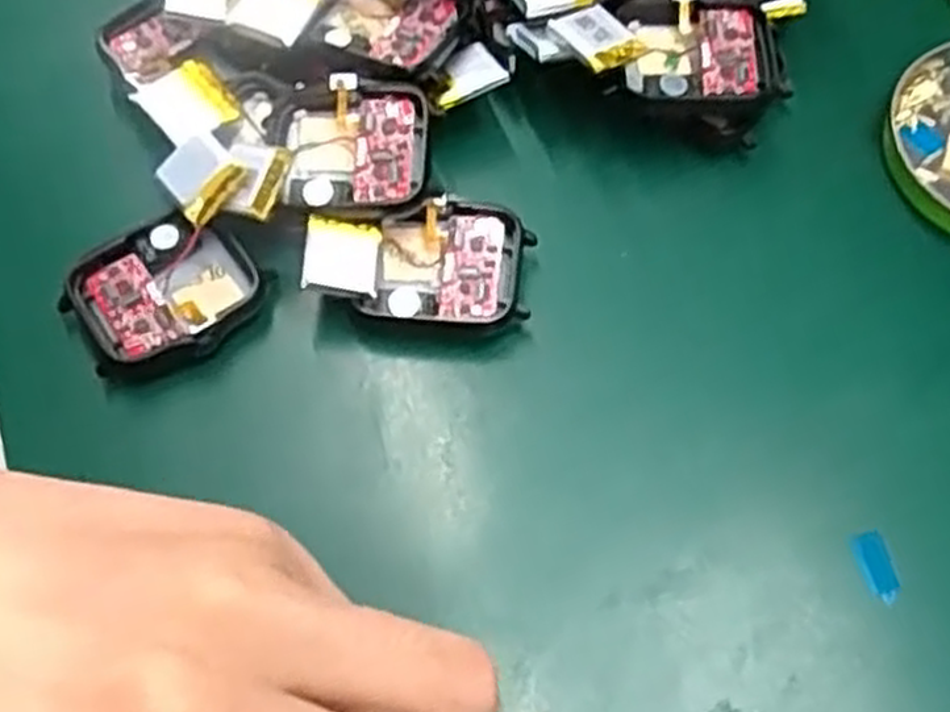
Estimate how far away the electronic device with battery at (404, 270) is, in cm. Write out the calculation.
Edges: (307, 222), (537, 245)
True span ≈ 5.9 cm
Span in the image = sqrt((537 - 307)^2 + (245 - 222)^2) = 231 px
Focal length ≈ 980 px
Depth = focal length * true span / span in the image = 980 * 5.9 / 231 = 25.0 cm
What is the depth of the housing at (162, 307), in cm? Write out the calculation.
Edges: (87, 343), (243, 246)
True span ≈ 4.7 cm
Span in the image = sqrt((243 - 87)^2 + (343 - 246)^2) = 184 px
Depth = focal length * true span / span in the image = 980 * 4.7 / 184 = 25.0 cm
